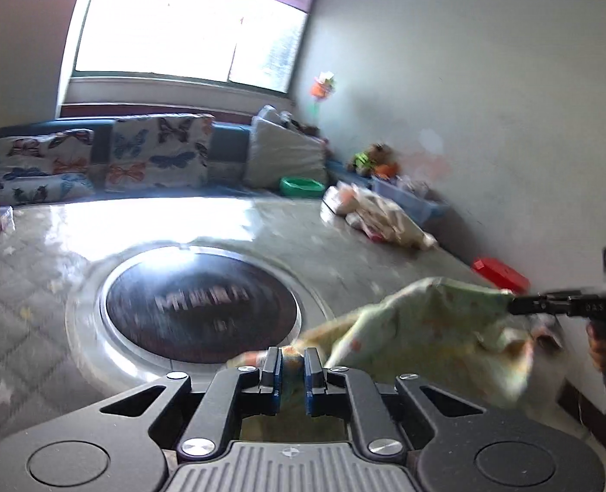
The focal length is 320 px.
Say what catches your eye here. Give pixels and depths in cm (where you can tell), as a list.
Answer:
- quilted table [32,276]: 28.8 cm
- red box [500,272]: 132.6 cm
- pale green patterned garment [429,324]
- round black hotplate [200,302]: 34.8 cm

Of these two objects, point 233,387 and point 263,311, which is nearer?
point 233,387

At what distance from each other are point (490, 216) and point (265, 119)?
163.6cm

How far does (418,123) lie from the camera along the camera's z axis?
1961 mm

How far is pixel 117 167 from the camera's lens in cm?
154.2

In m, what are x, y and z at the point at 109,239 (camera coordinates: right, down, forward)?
(-0.286, -0.015, 0.415)

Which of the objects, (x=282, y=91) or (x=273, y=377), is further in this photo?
(x=282, y=91)

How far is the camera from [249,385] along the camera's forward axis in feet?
0.316

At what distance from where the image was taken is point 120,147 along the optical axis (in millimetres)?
1537

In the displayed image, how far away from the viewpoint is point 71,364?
21.0 centimetres

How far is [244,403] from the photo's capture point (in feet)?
0.293

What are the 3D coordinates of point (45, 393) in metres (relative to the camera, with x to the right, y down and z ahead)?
(-0.205, 0.111, 0.172)

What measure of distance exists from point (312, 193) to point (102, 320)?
5.572 feet

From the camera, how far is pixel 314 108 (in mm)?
2747

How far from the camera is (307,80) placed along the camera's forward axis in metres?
2.798

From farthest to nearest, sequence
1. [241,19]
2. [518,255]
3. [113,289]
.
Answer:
[241,19], [518,255], [113,289]

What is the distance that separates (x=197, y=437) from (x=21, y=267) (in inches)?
16.26

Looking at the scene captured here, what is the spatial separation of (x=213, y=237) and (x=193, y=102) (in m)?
2.362
